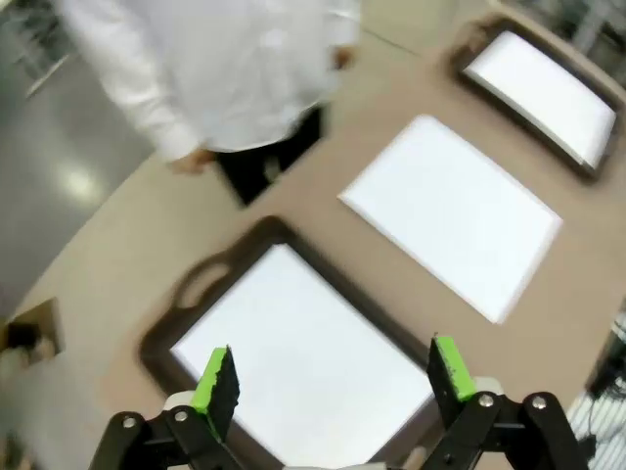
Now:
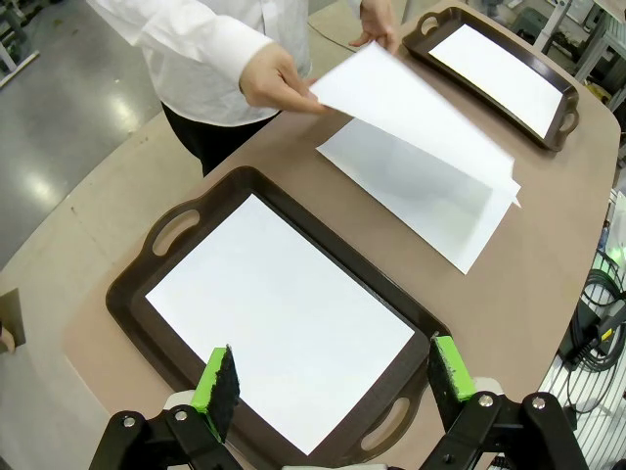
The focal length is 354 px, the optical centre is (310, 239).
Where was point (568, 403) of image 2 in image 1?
[588, 434]
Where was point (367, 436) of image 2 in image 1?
out of view
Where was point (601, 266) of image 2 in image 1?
out of view
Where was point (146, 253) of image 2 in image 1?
[174, 307]
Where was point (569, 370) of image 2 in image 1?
[592, 401]
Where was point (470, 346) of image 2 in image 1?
hidden
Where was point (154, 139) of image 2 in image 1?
hidden
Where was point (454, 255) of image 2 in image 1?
[485, 304]
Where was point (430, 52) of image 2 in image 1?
[469, 67]
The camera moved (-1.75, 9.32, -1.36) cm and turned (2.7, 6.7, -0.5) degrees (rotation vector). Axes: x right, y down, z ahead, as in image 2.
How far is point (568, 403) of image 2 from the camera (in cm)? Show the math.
Same point in image 1: (588, 434)
Lens distortion: too large to triangulate
Depth ≈ 53.8 cm
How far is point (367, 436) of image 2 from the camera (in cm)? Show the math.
Same point in image 1: out of view, so can't triangulate
Depth ≈ 39.4 cm
